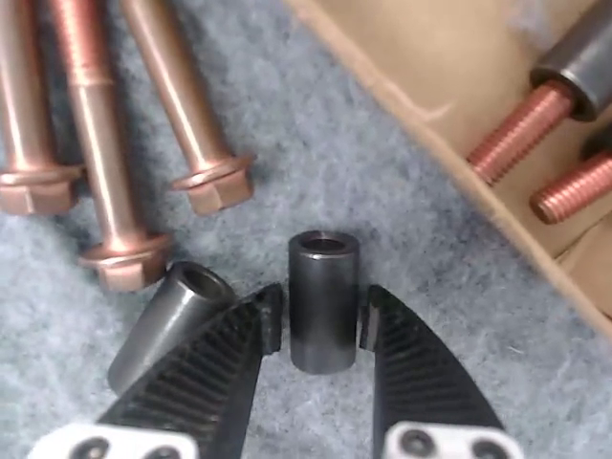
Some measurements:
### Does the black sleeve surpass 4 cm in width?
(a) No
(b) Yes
(a) No

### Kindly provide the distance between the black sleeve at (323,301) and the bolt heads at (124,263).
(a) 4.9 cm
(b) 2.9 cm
(a) 4.9 cm

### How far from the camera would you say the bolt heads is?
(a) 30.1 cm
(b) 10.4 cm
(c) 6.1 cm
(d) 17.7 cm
(b) 10.4 cm

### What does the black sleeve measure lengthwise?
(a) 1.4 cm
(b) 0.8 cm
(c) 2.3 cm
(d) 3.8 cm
(d) 3.8 cm

